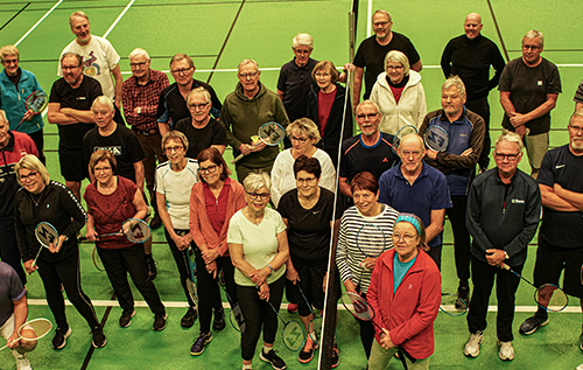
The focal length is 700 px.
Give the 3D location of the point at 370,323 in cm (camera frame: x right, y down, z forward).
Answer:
(66, 117, 586)

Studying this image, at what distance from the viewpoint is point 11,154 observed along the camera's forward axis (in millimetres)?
6887

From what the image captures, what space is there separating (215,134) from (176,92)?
2.90 feet

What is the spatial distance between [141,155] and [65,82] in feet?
4.74

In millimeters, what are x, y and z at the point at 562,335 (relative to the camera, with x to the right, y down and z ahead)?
(2578, 1432, 6644)

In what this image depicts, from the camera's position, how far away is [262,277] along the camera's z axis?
230 inches

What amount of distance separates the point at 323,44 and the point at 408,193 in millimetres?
7722

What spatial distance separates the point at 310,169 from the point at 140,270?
2096 millimetres

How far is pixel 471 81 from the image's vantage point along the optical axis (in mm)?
8455

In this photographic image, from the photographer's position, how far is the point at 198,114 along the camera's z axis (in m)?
6.98

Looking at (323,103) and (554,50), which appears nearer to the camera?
(323,103)

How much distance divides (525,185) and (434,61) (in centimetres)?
700

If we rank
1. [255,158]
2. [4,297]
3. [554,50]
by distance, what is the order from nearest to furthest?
[4,297] → [255,158] → [554,50]

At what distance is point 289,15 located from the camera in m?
14.7

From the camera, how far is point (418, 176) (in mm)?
5942

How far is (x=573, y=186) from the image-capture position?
6049mm

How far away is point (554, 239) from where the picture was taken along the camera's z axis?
609 cm

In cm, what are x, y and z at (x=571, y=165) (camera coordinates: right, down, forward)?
(239, -17, 604)

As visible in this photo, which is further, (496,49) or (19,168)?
(496,49)

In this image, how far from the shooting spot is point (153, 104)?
26.2 ft

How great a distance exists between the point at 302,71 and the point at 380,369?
3657 millimetres

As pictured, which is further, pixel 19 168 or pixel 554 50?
pixel 554 50

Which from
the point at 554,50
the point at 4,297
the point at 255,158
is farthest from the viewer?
the point at 554,50
